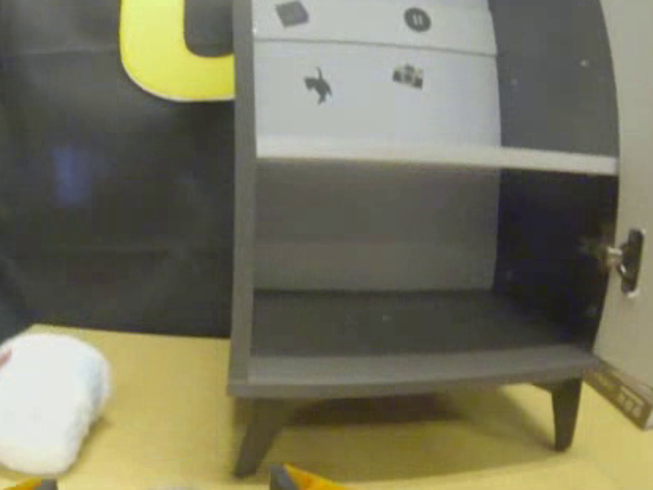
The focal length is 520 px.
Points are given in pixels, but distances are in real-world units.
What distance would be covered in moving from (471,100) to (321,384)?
51.3 cm

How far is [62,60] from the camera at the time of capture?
74.7cm

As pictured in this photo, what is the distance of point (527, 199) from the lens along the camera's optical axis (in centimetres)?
62.3

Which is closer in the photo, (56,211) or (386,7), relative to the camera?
(386,7)

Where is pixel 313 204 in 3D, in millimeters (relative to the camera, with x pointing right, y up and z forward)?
(-15, 58, 645)

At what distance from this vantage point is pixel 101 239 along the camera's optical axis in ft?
2.69

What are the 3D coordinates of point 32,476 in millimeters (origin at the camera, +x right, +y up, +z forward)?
(-263, -265, 382)

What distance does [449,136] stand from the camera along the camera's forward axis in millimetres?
694

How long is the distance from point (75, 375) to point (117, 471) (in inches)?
4.82

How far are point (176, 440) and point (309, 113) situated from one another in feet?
1.61

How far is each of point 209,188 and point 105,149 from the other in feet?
0.65

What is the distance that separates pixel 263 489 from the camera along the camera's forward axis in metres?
0.43

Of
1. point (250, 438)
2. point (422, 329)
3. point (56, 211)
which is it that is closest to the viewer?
point (250, 438)

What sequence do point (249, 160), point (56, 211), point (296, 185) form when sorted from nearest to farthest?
1. point (249, 160)
2. point (296, 185)
3. point (56, 211)

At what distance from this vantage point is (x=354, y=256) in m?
0.67

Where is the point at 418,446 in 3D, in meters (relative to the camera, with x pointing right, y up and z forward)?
(0.116, -0.248, 0.520)

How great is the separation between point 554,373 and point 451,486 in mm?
155

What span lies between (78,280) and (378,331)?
1.930 ft

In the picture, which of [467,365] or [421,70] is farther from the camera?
[421,70]

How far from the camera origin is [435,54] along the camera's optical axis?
674mm

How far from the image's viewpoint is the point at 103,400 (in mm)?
499

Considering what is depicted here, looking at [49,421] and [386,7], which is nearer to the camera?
[49,421]

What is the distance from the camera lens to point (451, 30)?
67.3 centimetres
